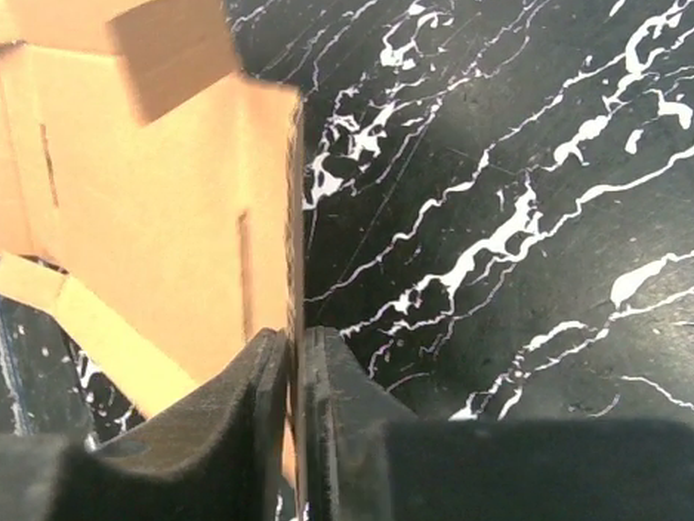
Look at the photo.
depth at the point at (372, 147): 336 mm
depth at the point at (693, 99): 260 mm
depth at the point at (574, 247): 271 mm
depth at the point at (332, 193): 343 mm
